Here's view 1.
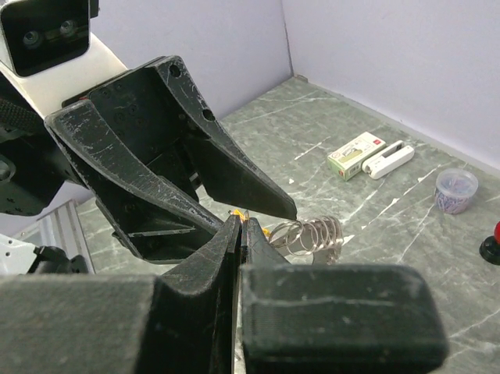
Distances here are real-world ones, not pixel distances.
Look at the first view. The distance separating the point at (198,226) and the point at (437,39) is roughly 23.0 inches.
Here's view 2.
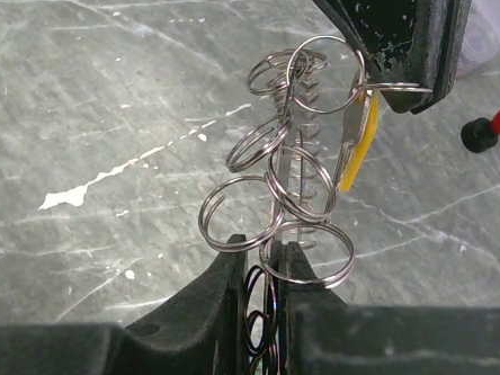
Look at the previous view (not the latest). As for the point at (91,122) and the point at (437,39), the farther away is the point at (437,39).
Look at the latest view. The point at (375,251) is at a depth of 17.8 inches.
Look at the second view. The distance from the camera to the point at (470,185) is 20.3 inches.
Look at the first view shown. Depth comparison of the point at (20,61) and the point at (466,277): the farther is the point at (466,277).
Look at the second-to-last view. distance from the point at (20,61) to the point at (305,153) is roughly 23.7 inches
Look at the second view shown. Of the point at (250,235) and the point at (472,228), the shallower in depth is the point at (250,235).
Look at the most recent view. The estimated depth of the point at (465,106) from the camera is 21.6 inches.
